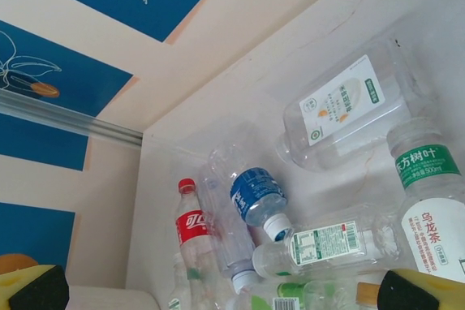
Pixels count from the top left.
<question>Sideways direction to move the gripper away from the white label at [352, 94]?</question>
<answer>Left</answer>
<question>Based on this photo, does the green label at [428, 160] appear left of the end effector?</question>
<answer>No</answer>
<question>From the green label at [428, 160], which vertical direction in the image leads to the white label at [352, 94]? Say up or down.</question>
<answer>Up</answer>
